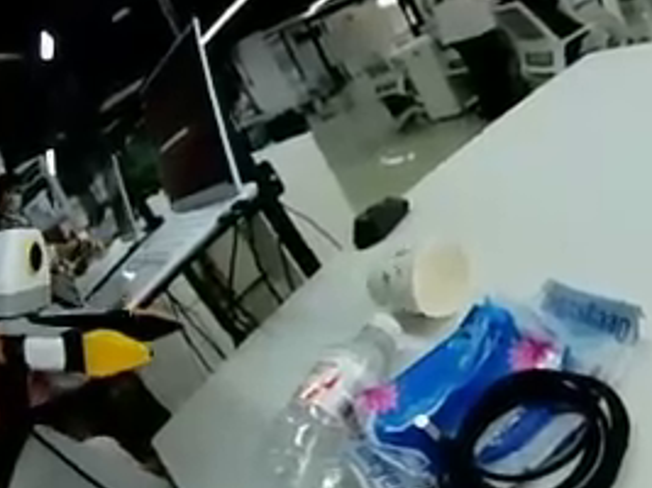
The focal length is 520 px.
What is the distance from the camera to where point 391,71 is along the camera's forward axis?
4.393 meters

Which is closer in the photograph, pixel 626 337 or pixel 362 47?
pixel 626 337

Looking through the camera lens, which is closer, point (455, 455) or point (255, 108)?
point (455, 455)

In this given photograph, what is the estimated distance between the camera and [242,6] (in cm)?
470.9

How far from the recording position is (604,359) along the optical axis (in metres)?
0.284

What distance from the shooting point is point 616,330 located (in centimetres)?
29.1

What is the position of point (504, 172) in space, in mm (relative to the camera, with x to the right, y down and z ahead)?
(242, -102, 678)

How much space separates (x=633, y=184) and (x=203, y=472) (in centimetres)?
53.1

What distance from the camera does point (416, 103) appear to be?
432.8cm

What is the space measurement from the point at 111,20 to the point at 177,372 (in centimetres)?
374.0

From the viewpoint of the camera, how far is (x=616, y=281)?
35.8 cm

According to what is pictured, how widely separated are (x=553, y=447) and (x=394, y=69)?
442.7 cm

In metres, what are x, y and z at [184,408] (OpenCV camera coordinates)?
(-0.190, 0.197, 0.616)

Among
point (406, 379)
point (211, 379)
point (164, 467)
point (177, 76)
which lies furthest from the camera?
point (177, 76)

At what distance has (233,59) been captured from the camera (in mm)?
4828

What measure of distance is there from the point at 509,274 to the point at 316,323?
0.775 ft

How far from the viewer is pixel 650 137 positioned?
21.02 inches

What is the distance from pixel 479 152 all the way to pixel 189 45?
0.481 metres

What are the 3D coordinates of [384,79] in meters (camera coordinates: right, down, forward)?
(0.468, -1.498, 4.553)

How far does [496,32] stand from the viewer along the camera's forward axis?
3.046 meters

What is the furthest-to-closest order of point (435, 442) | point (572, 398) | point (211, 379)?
point (211, 379) > point (435, 442) > point (572, 398)

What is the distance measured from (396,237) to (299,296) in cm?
15.2

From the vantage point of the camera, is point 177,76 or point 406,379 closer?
point 406,379
